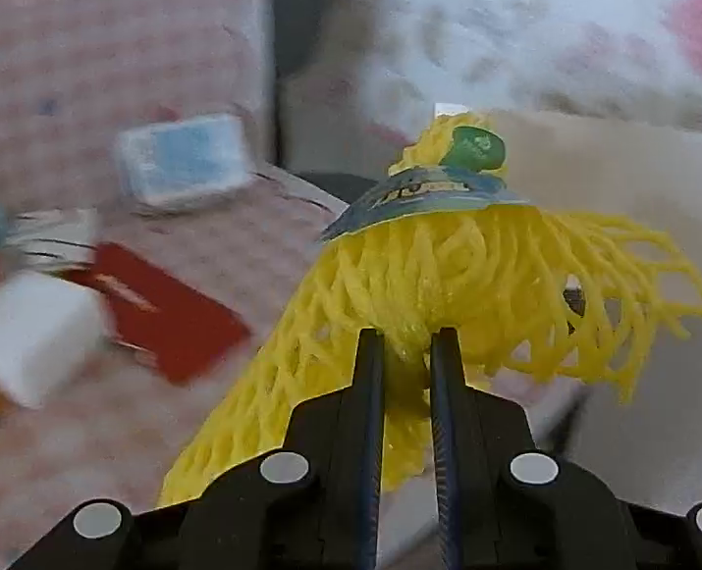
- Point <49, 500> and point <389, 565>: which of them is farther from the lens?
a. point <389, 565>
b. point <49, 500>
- a
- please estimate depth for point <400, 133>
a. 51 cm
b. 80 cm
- b
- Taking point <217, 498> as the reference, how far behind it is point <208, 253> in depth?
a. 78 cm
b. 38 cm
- b
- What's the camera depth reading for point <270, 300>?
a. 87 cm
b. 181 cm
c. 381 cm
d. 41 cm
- d
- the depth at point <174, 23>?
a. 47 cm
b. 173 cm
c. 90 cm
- a
